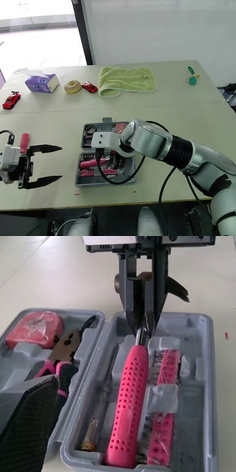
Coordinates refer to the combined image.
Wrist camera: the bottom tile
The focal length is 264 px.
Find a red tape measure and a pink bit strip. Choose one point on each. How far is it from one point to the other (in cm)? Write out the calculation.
Red tape measure: pixel (36, 326), depth ≈ 31.6 cm
Pink bit strip: pixel (161, 437), depth ≈ 20.9 cm
Difference across the image ≈ 17.1 cm
Depth difference = 31.6 − 20.9 = 10.7 cm
Straight-line distance = √(difference across the image² + depth difference²) = √(17.1² + 10.7²) = 20.2 cm
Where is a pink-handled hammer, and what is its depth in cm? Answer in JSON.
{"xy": [128, 397], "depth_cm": 21.8}
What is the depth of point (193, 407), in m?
0.235
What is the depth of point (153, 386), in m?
0.251
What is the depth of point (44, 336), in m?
0.304
